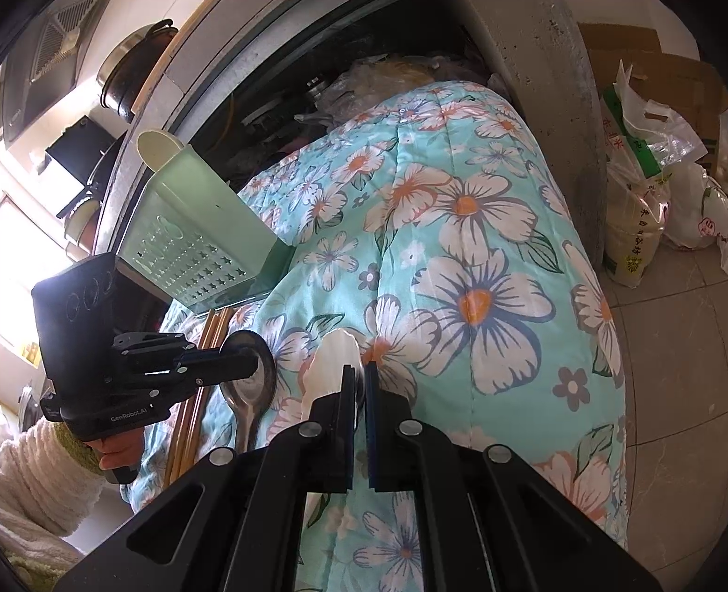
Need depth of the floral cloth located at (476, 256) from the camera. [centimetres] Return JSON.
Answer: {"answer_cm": 13.0}
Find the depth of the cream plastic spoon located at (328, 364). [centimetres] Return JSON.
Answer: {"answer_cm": 15.0}
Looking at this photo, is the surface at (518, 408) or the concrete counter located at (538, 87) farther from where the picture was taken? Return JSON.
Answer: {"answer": "concrete counter located at (538, 87)"}
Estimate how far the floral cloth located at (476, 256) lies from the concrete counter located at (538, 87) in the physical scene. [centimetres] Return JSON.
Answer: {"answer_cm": 34.4}
